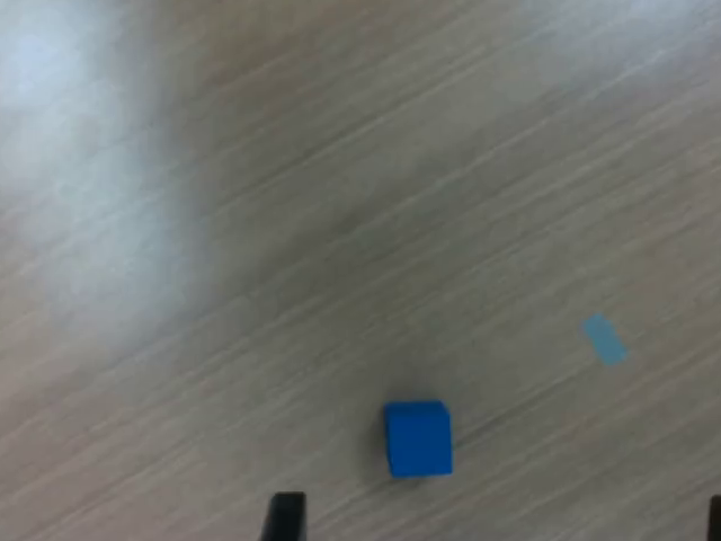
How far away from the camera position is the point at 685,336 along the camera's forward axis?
310 mm

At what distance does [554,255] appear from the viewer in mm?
307

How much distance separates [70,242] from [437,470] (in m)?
0.183

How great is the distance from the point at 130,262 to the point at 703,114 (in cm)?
25.9

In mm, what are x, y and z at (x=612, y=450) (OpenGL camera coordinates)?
(113, -80, -311)

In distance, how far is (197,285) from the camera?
302 mm

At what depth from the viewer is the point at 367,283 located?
0.304 metres

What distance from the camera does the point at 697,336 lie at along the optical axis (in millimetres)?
310

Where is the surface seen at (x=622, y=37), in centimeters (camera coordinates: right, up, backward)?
(11.5, 10.3, -30.4)

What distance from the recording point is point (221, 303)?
30.2 cm

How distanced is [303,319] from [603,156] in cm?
15.1

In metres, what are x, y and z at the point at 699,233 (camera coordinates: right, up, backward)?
(0.151, 0.017, -0.309)

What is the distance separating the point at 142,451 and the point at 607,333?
212 mm

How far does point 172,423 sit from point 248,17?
0.179 metres

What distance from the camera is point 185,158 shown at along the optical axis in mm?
300

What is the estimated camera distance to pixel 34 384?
30.1cm

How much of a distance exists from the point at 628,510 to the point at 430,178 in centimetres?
17.3

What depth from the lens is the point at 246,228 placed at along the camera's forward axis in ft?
0.989
